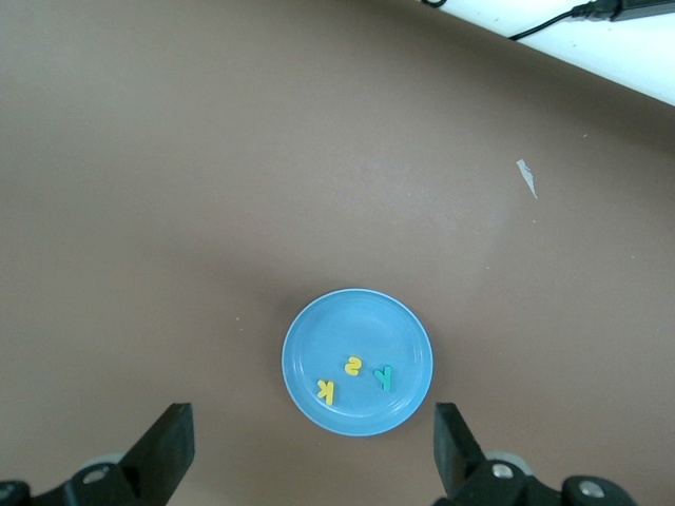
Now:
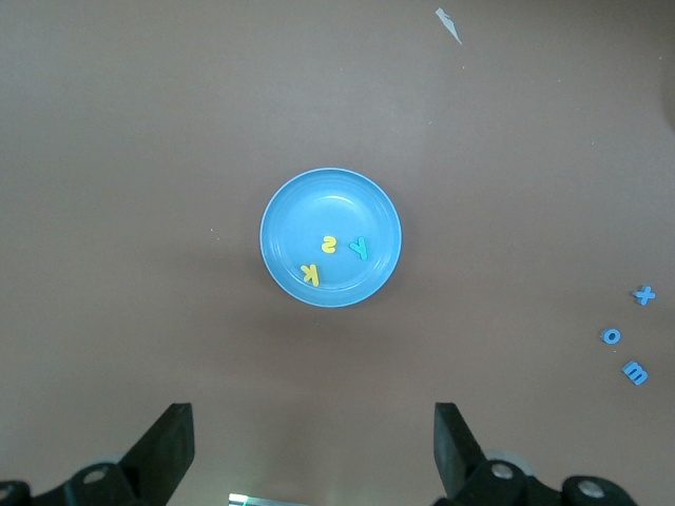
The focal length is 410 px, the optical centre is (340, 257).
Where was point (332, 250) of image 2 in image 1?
[355, 372]
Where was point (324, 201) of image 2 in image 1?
[359, 321]
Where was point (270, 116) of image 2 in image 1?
[326, 223]
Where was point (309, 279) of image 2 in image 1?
[323, 396]
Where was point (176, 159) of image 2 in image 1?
[222, 241]
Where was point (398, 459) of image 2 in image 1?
out of view
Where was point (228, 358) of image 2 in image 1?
[216, 456]
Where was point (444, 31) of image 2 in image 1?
[521, 182]
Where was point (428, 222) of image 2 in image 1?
[462, 369]
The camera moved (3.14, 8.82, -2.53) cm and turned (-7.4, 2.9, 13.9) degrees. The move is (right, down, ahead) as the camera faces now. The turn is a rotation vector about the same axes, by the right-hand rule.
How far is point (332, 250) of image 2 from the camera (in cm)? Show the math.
In image 1: (355, 372)
Lens distortion: small
Without the rotation = (355, 372) rotated by (7.4, -2.9, -13.9) degrees = (354, 313)
Shift in y = 313 - 250 = 63 px
Pixels from centre = 313 - 257 = 56 px
Depth = (focal length * move down - pixels from centre * move ahead) / shift = (410 * 8.82 - 56 * (-2.53)) / 63 = (3616.2 - (-141.68)) / 63 = 3757.88 / 63 = 59.6 cm
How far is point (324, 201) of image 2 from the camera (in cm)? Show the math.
In image 1: (359, 321)
Lens distortion: small
Without the rotation = (359, 321) rotated by (7.4, -2.9, -13.9) degrees = (347, 264)
Shift in y = 264 - 201 = 63 px
Pixels from centre = 264 - 257 = 7 px
Depth = (focal length * move down - pixels from centre * move ahead) / shift = (410 * 8.82 - 7 * (-2.53)) / 63 = (3616.2 - (-17.71)) / 63 = 3633.91 / 63 = 57.7 cm
